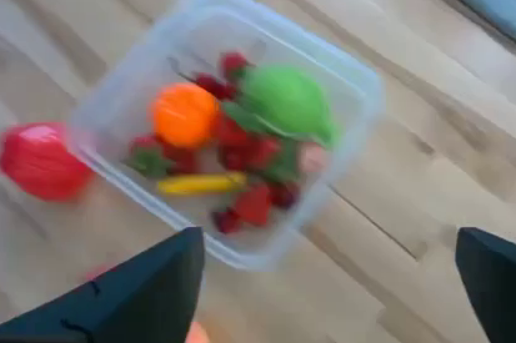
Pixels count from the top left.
Give the lateral move that would center the gripper on the orange ball at (x=185, y=107). Use a full sentence.
The lateral move that lines the hand up with the orange ball at (x=185, y=107) is 4.0 in left.

Q: lateral offset of the small red strawberry at (x=226, y=221) from the end effector's fingertips. Use a full sentence.
Centering the tool tip on the small red strawberry at (x=226, y=221) calls for a sideways translation of 2.7 in left.

What's the forward offset of the small red strawberry at (x=226, y=221) from the fingertips along the tool axis? Use a full sentence.
The approach-axis offset between the TCP and the small red strawberry at (x=226, y=221) is 6.9 in.

